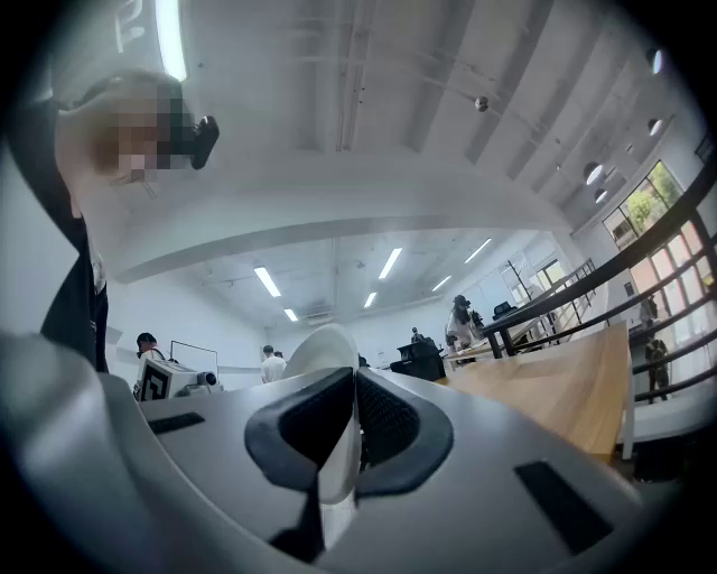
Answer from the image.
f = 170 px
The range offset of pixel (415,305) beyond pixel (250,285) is 3.33 metres.
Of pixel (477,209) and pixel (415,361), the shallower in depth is pixel (415,361).
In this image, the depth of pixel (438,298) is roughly 7.59 metres.
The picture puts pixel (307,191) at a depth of 1.56 metres.
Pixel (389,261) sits 3.82 metres from the camera.
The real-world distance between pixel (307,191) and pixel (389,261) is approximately 2.64 metres.
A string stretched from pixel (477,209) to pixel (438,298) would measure 6.33 metres.
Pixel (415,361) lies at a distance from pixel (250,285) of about 4.38 metres.
